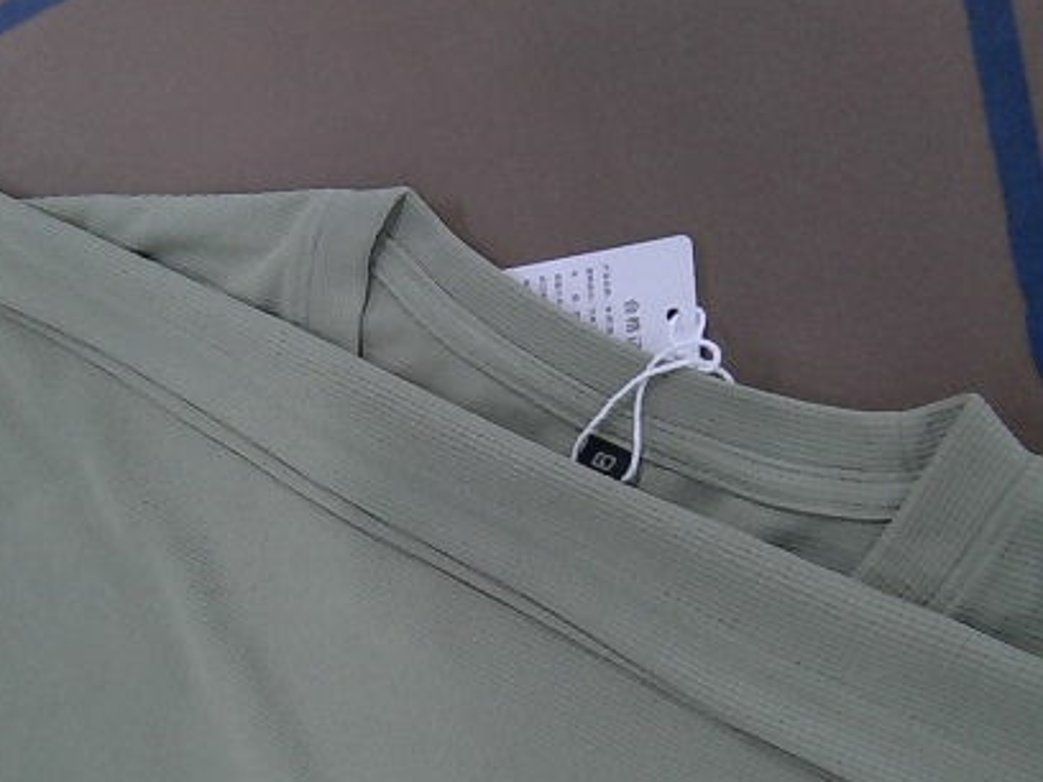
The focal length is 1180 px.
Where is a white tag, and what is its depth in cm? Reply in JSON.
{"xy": [622, 292], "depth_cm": 31.3}
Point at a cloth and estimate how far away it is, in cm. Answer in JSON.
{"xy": [310, 778], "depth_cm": 36.2}
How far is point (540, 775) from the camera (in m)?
0.331
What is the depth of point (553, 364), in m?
0.322
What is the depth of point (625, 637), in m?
0.316
